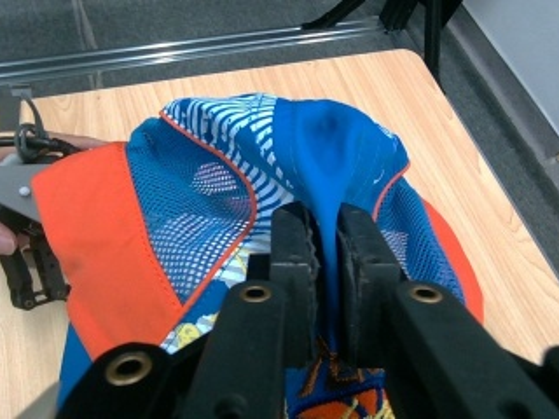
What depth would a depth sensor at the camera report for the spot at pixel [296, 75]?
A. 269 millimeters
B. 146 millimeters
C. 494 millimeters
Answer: C
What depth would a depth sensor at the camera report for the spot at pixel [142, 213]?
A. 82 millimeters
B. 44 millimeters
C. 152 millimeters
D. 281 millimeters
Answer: C
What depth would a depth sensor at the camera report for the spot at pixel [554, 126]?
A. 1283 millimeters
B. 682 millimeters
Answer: A
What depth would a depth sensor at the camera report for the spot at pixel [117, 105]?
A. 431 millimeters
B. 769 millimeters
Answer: A
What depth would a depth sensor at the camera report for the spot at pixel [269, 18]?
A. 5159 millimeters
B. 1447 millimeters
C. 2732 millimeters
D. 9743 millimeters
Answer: B
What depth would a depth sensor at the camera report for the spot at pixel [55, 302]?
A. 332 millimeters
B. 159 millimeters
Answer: A
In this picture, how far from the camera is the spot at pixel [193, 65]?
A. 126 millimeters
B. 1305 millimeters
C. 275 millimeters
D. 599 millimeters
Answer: B
